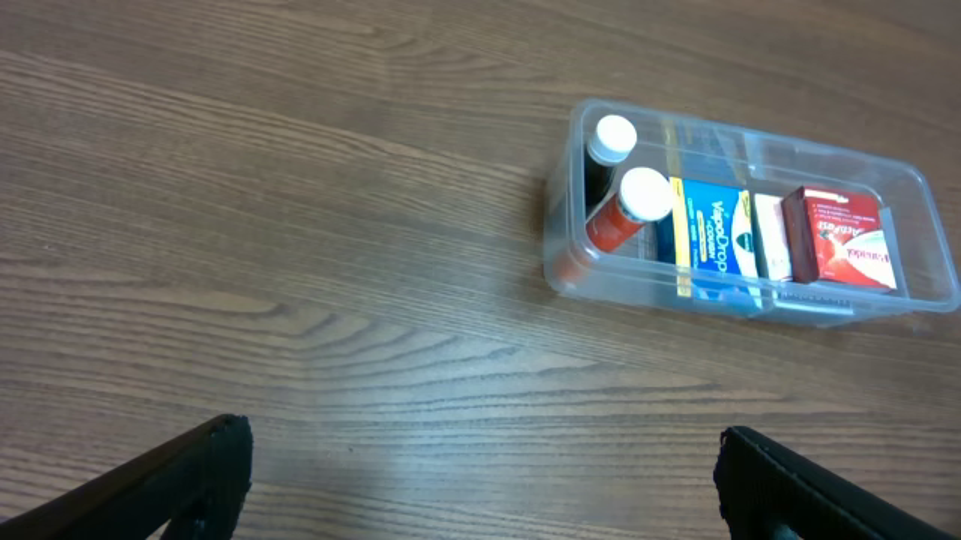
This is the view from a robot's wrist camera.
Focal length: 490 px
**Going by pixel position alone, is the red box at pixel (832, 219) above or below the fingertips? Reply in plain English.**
In the image, the red box at pixel (832, 219) is above the fingertips.

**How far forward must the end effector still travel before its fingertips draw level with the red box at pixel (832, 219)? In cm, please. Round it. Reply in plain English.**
In the pointing direction, the distance still to close between the jaws and the red box at pixel (832, 219) is 31cm.

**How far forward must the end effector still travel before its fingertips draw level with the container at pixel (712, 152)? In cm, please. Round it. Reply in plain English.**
In the pointing direction, the distance still to close between the jaws and the container at pixel (712, 152) is 33cm.

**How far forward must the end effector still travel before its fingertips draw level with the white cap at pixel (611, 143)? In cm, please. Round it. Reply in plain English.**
In the pointing direction, the distance still to close between the jaws and the white cap at pixel (611, 143) is 26cm.

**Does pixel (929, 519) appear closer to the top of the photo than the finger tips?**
No.

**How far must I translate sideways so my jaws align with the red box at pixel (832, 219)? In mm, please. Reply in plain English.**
Lining my fingers up with the red box at pixel (832, 219) takes a sideways move of 294mm to the right.

